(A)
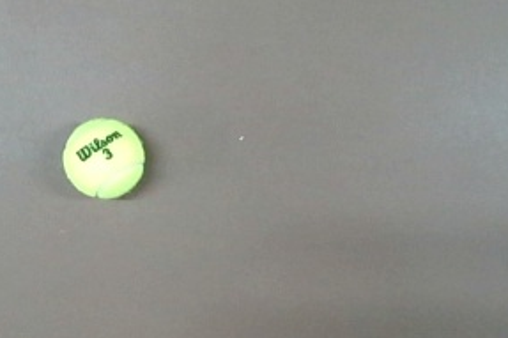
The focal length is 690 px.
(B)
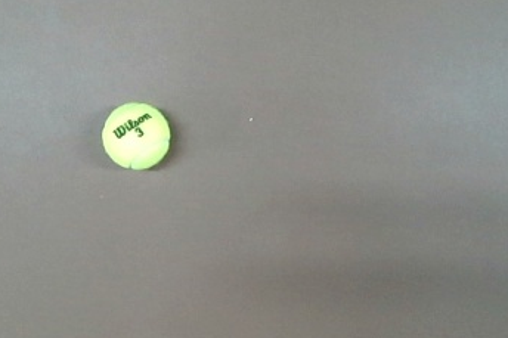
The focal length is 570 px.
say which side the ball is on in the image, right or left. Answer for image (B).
Left

